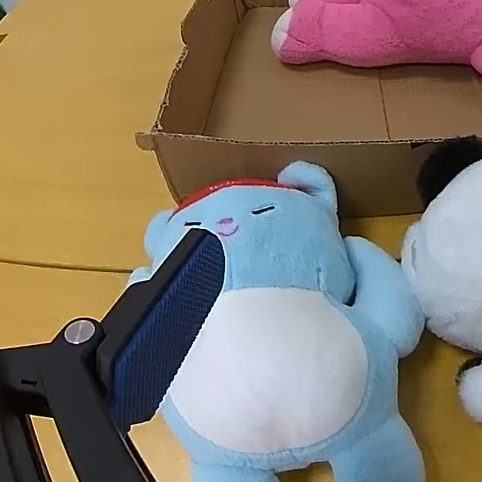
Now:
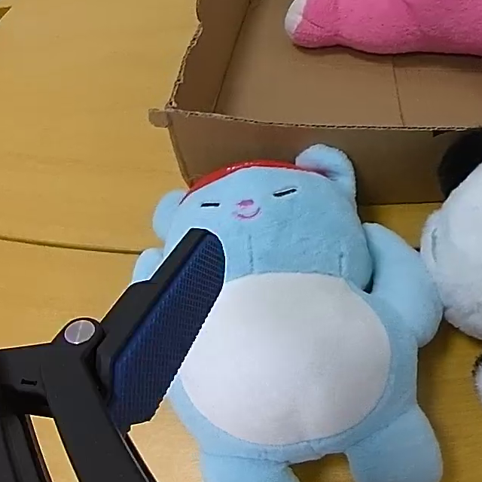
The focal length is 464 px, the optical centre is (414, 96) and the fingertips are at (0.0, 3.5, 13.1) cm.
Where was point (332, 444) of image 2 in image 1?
[314, 453]
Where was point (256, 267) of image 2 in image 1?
[235, 282]
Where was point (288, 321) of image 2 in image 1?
[267, 334]
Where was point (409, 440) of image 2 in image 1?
[391, 449]
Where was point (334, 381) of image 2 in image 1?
[314, 392]
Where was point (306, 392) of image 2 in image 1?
[287, 403]
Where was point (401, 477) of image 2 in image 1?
out of view
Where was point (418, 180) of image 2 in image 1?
[398, 192]
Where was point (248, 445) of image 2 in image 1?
[233, 454]
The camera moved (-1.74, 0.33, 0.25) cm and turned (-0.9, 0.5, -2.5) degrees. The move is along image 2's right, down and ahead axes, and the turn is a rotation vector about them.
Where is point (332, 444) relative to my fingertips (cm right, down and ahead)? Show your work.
Same point in image 1: (314, 453)
Lens distortion: too large to triangulate
Depth ≈ 16.2 cm
Right of the camera ≈ -3.7 cm
Down from the camera ≈ 15.6 cm
From the fingertips = (right, down, depth) - fingertips = (-3.7, 15.6, 16.2) - (0.0, 3.5, 13.1) = (-3.7, 12.1, 3.1) cm
Would closing now pinch that exact spot? no
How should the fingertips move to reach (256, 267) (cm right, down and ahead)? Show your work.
Same point in image 1: (235, 282)
Lens distortion: too large to triangulate
Depth ≈ 19.3 cm
Right of the camera ≈ -7.2 cm
Down from the camera ≈ 7.8 cm
From the fingertips = (right, down, depth) - fingertips = (-7.2, 7.8, 19.3) - (0.0, 3.5, 13.1) = (-7.2, 4.3, 6.2) cm
Would closing now pinch that exact spot? no
